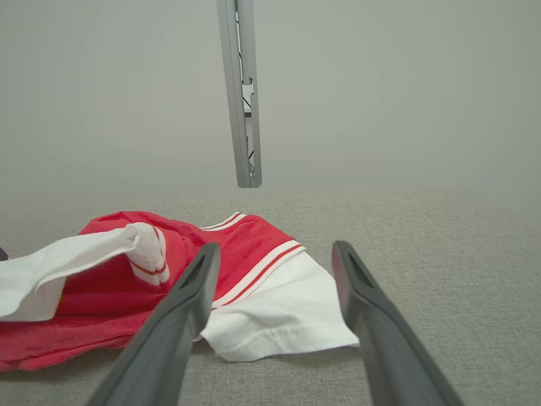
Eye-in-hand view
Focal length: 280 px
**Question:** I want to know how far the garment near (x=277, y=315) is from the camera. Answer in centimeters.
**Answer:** Depth: 17.7 centimeters.

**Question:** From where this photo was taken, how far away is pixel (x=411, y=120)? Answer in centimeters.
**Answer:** Estimated at 68.5 centimeters.

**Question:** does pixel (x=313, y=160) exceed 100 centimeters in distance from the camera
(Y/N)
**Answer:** N.

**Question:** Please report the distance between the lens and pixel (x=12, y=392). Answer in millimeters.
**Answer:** About 161 millimeters from the camera.

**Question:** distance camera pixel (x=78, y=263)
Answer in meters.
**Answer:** That's 0.152 meters.

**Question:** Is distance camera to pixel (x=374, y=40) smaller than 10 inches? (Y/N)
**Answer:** N.

